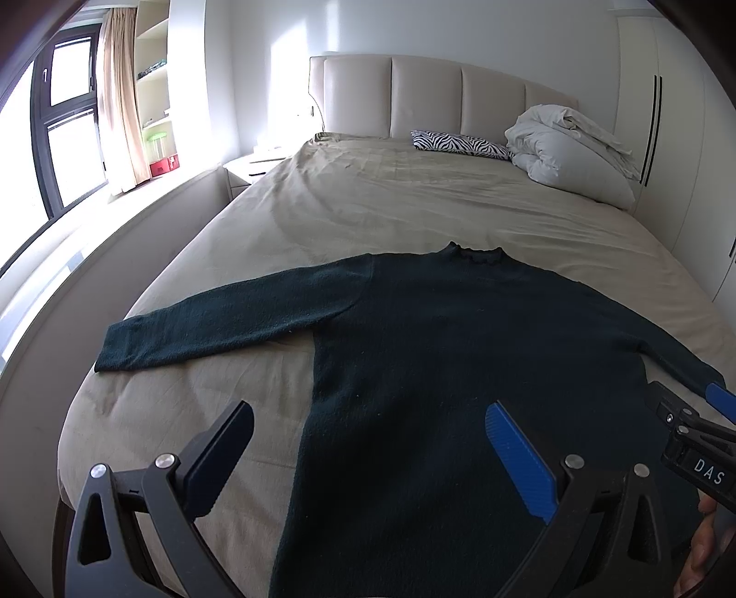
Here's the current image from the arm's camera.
how far is it the spot at [509, 204] to the padded cream headboard at [437, 97]
Use a full sentence.
=> The distance separating the spot at [509, 204] and the padded cream headboard at [437, 97] is roughly 48.3 inches.
From the spot at [599, 424], how far is the spot at [595, 433]? Use a full sentence.
=> Measured point to point, the spot at [599, 424] and the spot at [595, 433] are 0.6 inches apart.
Measure how far the spot at [411, 454] and the spot at [184, 368] are from each other. Use a full sentence.
=> A string stretched from the spot at [411, 454] to the spot at [184, 368] would measure 10.5 inches.
Check whether the distance from the camera to the spot at [509, 204] exceeds 10 inches.
=> Yep
I'd like the distance from the camera to the spot at [184, 368]. Use a full sentence.
=> The spot at [184, 368] has a depth from the camera of 11.0 inches.
Tell me the distance from the viewpoint to the padded cream headboard at [437, 97]. Use a full sentence.
=> From where the picture was taken, the padded cream headboard at [437, 97] is about 53.2 inches away.
